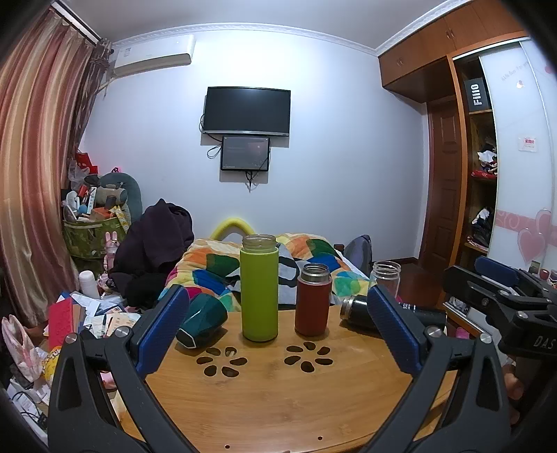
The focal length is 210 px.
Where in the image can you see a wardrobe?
[487, 174]

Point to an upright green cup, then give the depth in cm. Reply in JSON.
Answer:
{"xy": [260, 289], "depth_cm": 32.4}

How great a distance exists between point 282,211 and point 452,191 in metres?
1.874

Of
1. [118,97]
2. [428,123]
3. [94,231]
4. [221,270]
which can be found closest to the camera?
[221,270]

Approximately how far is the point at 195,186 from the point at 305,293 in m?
1.673

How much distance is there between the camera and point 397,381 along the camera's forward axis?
0.212 metres

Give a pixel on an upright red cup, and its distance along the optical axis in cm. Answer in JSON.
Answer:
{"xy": [312, 301], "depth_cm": 34.1}

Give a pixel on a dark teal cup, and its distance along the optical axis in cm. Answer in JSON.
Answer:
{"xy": [202, 322], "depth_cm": 30.4}

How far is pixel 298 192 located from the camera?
6.322 ft

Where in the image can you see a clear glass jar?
[384, 276]

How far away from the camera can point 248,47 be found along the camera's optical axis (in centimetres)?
154.2

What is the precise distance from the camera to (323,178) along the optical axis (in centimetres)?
194.1

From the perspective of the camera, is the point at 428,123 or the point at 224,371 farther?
the point at 428,123

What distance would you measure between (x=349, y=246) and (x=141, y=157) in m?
2.147

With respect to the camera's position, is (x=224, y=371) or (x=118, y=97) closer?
(x=224, y=371)

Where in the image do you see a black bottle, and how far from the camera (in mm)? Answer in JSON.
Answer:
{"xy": [358, 308], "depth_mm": 360}

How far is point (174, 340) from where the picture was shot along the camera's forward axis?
1.009 feet

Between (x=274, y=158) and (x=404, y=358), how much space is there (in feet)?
6.164

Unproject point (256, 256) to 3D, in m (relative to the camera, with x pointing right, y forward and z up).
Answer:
(-0.033, 0.314, -0.046)

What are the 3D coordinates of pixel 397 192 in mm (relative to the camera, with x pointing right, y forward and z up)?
(1332, 2123, 363)

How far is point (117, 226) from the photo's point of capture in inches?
53.63

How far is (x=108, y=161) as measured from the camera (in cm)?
151.4

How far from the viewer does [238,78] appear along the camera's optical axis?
160.6 cm
